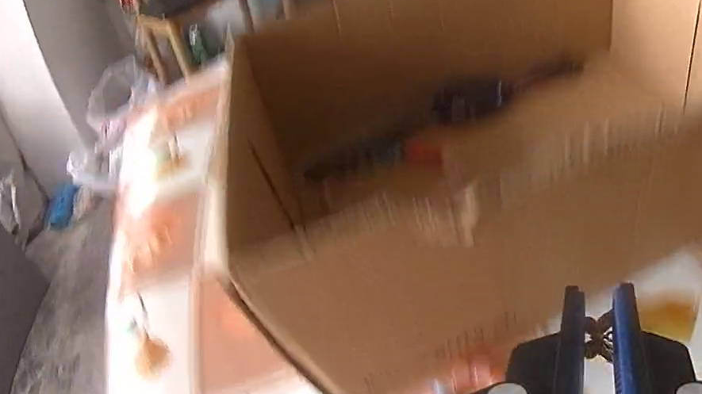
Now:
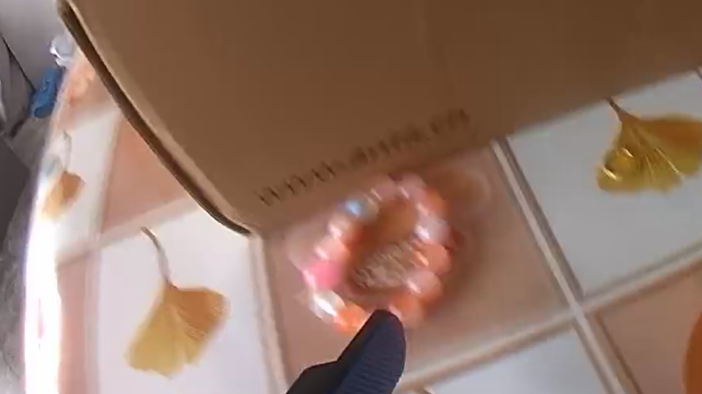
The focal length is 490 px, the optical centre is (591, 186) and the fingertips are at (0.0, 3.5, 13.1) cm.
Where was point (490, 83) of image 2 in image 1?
[535, 295]
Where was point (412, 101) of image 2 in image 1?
[480, 314]
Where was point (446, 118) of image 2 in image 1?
[504, 319]
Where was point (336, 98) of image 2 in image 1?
[429, 321]
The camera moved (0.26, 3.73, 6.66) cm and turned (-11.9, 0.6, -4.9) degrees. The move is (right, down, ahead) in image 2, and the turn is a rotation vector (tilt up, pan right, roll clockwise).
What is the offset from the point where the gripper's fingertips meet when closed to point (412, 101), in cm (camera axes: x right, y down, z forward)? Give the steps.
In image 1: (480, 314)
Lens distortion: too large to triangulate
Estimated depth ≈ 14.1 cm
Right of the camera ≈ -5.4 cm
Down from the camera ≈ -2.6 cm
From the fingertips = (right, down, depth) − fingertips = (-5.4, -2.6, 14.1) − (0.0, 3.5, 13.1) = (-5.4, -6.1, 1.0) cm
Between the fingers? no
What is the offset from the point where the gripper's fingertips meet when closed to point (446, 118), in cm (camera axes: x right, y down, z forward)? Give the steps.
In image 1: (504, 319)
Lens distortion: too large to triangulate
Estimated depth ≈ 15.5 cm
Right of the camera = (x − centre x) × depth / focal length = (446 − 591) × 15.5 / 490 = -4.6 cm
Down from the camera = (y − centre y) × depth / focal length = (118 − 186) × 15.5 / 490 = -2.2 cm
From the fingertips = (right, down, depth) − fingertips = (-4.6, -2.2, 15.5) − (0.0, 3.5, 13.1) = (-4.6, -5.7, 2.4) cm
Between the fingers? no
